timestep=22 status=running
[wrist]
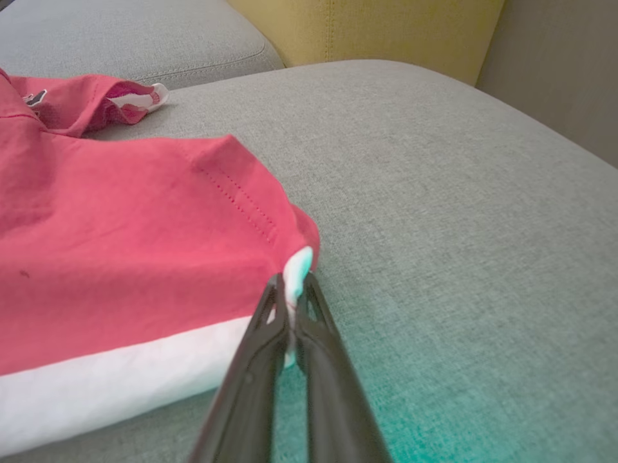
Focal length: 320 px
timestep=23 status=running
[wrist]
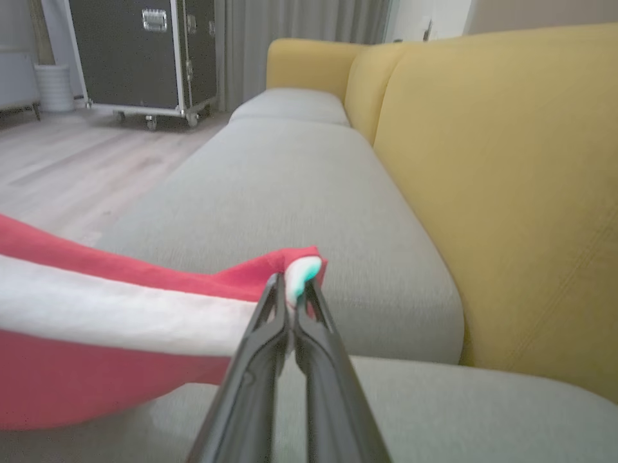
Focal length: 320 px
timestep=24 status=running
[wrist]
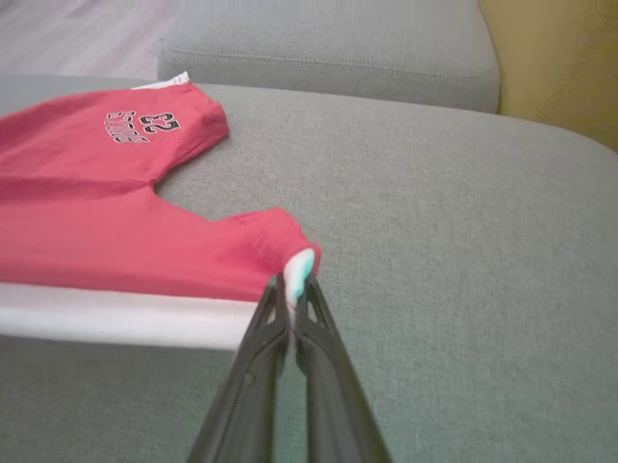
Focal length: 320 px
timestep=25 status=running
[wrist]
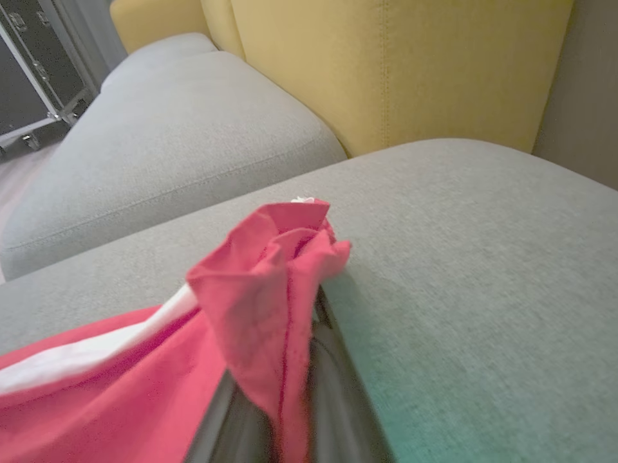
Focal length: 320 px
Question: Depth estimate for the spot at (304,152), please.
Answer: ~19.6 inches

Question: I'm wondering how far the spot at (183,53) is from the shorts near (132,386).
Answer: ~66.1 inches

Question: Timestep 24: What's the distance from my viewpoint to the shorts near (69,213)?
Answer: ~8.0 inches

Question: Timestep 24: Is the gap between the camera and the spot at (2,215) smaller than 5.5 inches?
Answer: No

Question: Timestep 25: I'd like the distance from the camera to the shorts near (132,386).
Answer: ~4.4 inches

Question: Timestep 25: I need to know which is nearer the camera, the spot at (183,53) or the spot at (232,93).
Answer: The spot at (232,93)

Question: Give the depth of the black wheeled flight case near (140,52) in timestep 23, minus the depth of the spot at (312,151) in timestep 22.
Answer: 72.7 inches

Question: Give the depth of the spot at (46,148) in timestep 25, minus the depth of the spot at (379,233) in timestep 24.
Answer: 69.0 inches

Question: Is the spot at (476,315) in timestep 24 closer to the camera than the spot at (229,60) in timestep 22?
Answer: Yes

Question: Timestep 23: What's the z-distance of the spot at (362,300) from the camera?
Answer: ~16.5 inches

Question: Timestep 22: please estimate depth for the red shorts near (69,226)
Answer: ~5.1 inches

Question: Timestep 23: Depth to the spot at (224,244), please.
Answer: ~17.5 inches

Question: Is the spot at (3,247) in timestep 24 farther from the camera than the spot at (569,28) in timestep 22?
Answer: No

